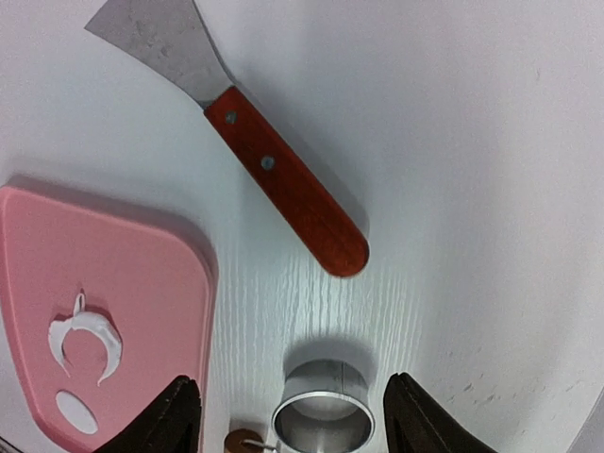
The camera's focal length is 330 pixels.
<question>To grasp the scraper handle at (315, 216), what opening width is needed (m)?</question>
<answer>0.023</answer>
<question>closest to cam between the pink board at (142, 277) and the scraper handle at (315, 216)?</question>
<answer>scraper handle</answer>
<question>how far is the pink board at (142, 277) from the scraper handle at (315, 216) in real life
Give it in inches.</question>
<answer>4.8</answer>
